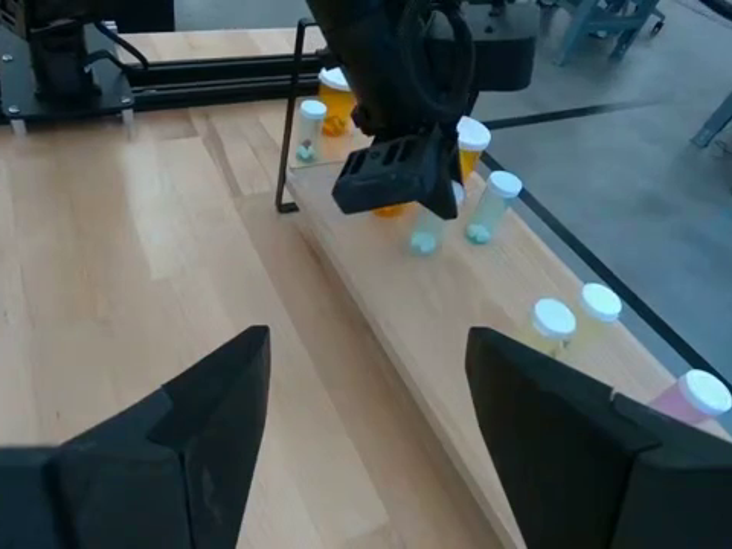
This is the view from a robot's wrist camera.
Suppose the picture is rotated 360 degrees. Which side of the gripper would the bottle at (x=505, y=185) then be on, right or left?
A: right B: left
A
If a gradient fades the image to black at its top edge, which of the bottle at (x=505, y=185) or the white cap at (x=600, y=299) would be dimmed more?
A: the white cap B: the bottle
B
